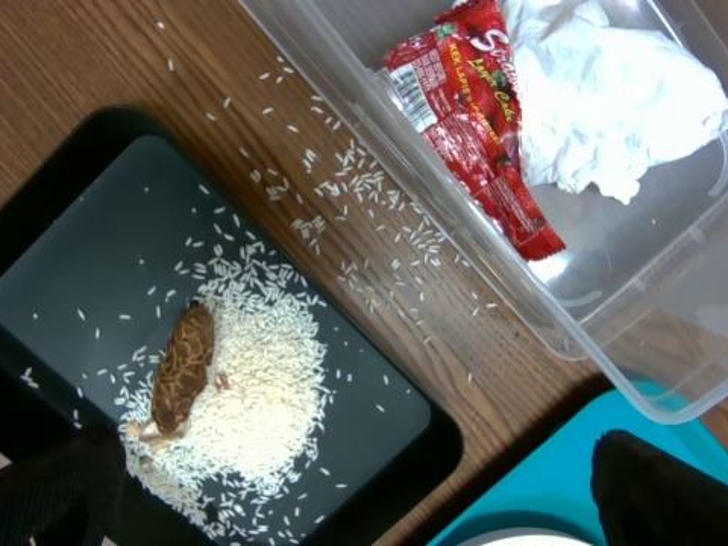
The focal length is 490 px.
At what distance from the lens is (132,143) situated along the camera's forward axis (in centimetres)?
27.4

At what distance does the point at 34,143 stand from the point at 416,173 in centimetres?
21.6

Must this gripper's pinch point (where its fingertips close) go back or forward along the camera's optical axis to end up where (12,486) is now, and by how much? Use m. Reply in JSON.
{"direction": "back", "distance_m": 0.029}

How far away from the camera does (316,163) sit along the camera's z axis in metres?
0.287

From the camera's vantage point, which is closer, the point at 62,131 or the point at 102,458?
the point at 102,458

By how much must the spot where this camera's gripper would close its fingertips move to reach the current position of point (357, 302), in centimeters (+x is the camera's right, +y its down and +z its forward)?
(-0.3, -1.6, 20.8)

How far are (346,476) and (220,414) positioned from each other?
9.1 centimetres

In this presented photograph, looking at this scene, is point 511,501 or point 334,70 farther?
point 511,501

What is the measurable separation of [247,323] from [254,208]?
0.069 m

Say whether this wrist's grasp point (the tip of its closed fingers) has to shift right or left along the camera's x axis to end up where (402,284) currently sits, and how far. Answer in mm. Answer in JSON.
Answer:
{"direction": "right", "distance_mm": 25}

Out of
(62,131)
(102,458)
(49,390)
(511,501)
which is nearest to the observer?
(102,458)

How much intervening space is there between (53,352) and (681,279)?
381 millimetres

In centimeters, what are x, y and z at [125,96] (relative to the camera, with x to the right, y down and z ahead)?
(-13.3, -9.8, 27.3)

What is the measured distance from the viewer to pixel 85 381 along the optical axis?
0.294 meters

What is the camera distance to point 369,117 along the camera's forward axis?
28.1 cm

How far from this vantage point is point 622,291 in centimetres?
31.1

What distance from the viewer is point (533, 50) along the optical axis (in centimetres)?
23.5

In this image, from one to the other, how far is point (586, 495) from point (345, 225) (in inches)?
9.77

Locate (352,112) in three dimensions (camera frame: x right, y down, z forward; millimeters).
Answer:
(-7, -91, 281)

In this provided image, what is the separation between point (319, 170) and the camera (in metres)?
0.288

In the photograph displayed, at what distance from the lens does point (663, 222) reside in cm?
30.8

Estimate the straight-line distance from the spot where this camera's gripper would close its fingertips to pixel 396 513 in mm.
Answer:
226

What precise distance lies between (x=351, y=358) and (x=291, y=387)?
4.1cm

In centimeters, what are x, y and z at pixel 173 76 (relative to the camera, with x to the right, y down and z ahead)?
(-10.6, -11.0, 27.3)

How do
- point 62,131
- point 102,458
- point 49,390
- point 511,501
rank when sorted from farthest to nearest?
1. point 511,501
2. point 49,390
3. point 62,131
4. point 102,458

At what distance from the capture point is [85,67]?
269mm
